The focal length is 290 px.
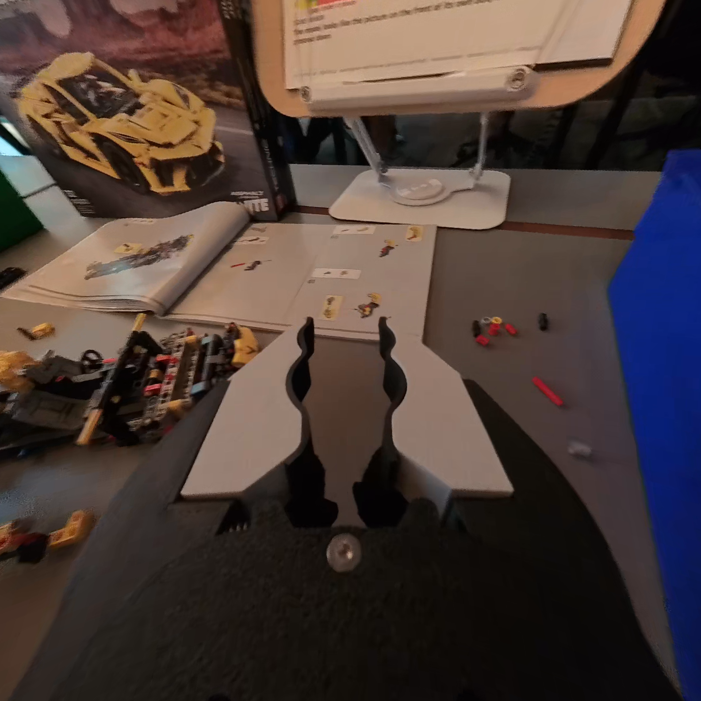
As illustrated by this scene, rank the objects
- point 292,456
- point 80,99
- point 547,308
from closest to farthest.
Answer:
point 292,456 → point 547,308 → point 80,99

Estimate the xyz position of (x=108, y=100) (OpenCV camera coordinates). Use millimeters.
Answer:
(-289, -299, 352)

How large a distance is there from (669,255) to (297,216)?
1.262 ft

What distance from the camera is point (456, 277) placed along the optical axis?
29.4 centimetres

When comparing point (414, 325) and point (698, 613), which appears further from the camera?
point (414, 325)

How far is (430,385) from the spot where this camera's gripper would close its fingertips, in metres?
0.07

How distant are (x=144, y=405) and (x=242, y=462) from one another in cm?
20.4

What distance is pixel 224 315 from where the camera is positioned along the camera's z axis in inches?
11.47

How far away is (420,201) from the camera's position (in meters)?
0.39

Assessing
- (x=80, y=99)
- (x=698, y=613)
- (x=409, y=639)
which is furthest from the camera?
(x=80, y=99)

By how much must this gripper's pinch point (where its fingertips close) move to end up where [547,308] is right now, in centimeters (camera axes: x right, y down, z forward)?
(17.1, -2.1, 10.1)

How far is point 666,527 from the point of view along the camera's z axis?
0.14m

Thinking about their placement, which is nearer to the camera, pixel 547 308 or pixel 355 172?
pixel 547 308

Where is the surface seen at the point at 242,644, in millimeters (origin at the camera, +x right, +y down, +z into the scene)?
(-15, 40, 40)

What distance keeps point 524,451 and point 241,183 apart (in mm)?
439

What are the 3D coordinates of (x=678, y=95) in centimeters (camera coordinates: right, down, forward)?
(221.6, -172.2, 198.9)

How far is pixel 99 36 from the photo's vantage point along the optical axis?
1.008 ft

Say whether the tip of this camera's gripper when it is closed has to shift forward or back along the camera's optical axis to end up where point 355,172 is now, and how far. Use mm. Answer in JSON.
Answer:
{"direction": "forward", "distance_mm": 348}

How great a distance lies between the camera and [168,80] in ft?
1.05

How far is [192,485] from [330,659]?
0.04 m

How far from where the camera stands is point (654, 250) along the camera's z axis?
188 millimetres

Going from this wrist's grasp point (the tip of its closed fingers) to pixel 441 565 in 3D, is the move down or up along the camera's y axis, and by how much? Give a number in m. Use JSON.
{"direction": "down", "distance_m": 0.050}

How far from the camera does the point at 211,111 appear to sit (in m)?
0.33

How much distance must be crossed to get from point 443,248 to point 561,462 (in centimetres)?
23.8

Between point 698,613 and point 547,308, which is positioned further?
point 547,308

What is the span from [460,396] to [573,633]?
53mm

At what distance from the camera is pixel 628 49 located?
209 mm
